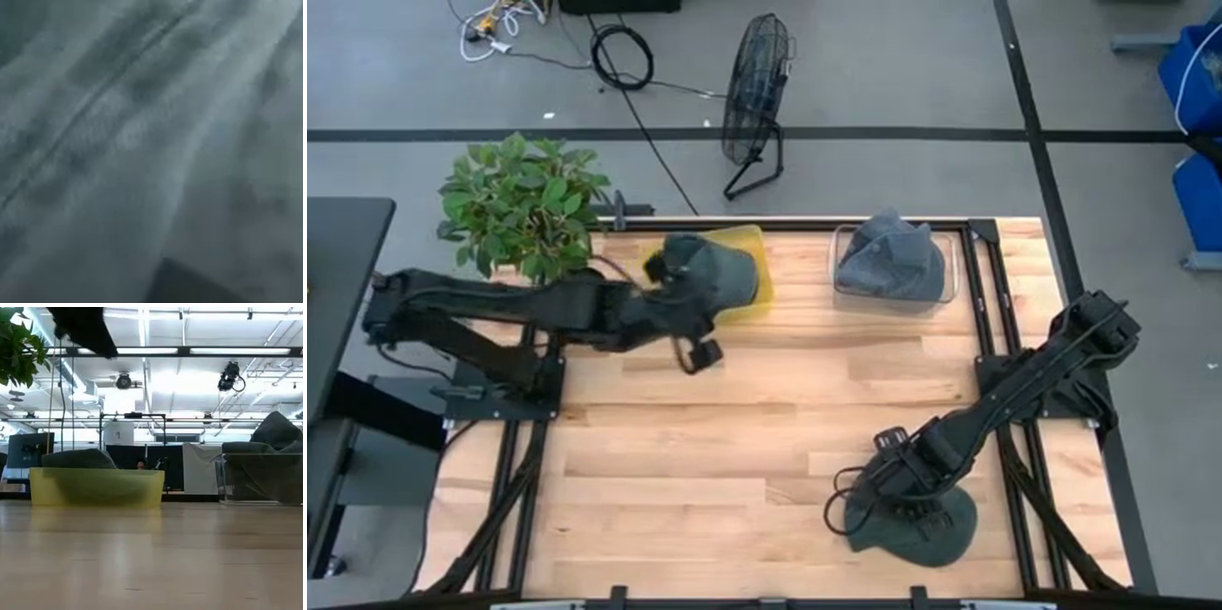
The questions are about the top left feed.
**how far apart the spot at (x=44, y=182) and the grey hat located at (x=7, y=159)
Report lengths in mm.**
6 millimetres

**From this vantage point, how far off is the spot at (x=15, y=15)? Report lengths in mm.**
Maybe 108 millimetres.

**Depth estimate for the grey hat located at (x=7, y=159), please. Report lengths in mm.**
It's about 97 millimetres away.

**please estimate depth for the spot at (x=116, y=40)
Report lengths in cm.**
10.5 centimetres from the camera.

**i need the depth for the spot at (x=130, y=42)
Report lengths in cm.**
I'd estimate 10.6 centimetres.

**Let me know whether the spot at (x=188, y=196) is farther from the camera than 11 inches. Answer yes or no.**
No.

